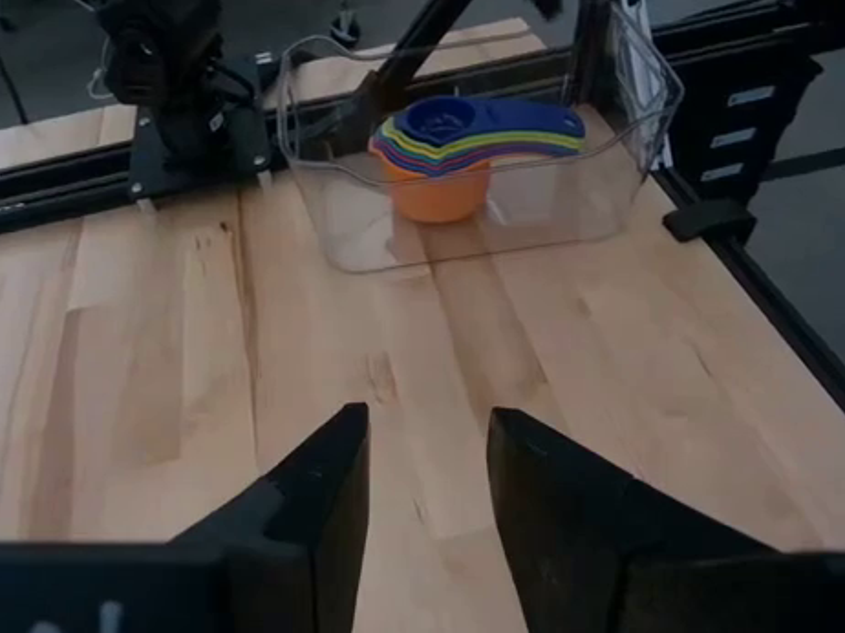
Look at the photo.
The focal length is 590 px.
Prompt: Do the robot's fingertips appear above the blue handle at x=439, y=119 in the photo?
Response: No.

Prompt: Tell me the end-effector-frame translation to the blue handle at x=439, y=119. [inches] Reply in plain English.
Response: 1.1 in right, 2.1 in up and 14.3 in forward in the hand's frame.

